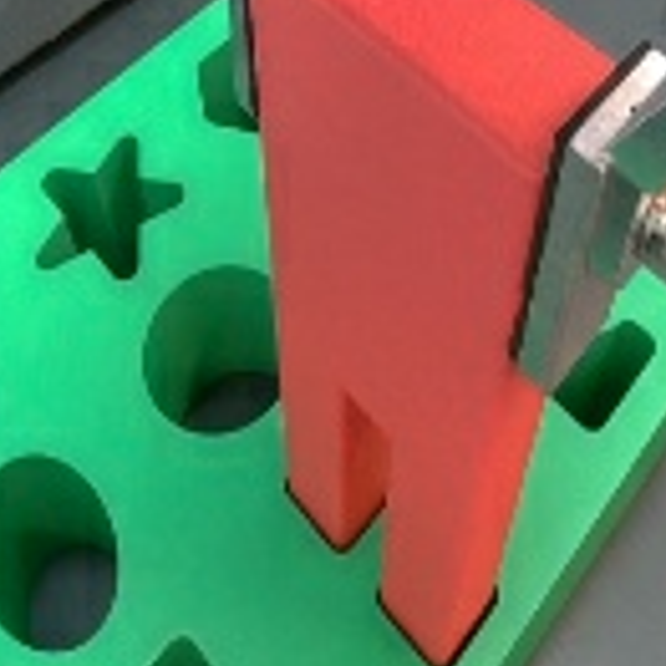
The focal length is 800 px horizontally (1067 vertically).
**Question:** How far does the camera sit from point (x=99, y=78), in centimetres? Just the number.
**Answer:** 41.2

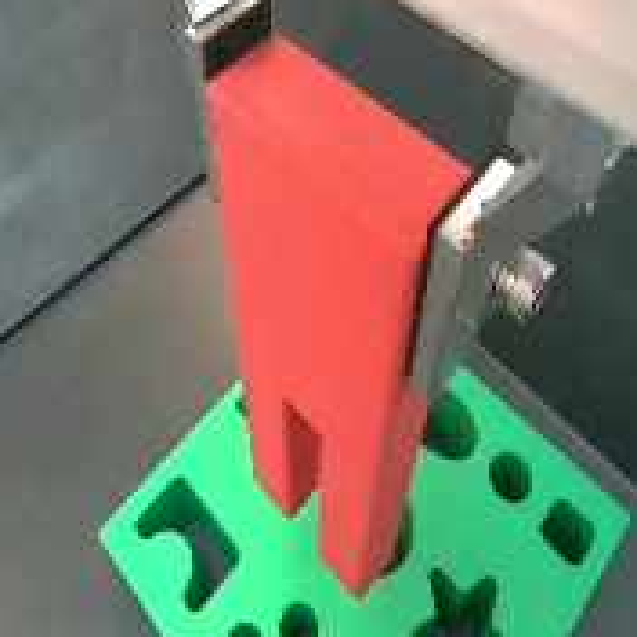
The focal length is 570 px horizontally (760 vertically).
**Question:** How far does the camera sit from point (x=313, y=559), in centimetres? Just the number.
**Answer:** 32.2

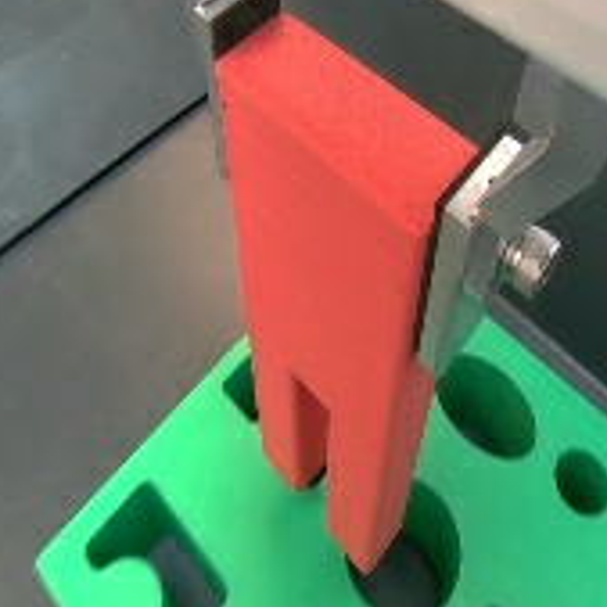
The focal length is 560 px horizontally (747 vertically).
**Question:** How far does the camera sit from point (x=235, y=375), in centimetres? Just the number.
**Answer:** 29.5

